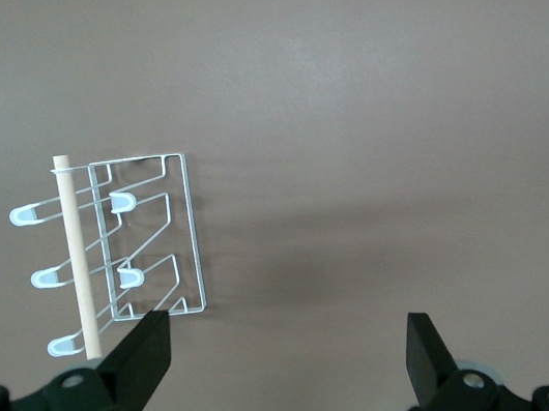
Input: How far away along the pointing direction is the rack at 126,201 from the gripper fingertips?
Output: approx. 23.4 cm
Input: Relative to the hand, does the rack at 126,201 fall on the left or right?
Output: left
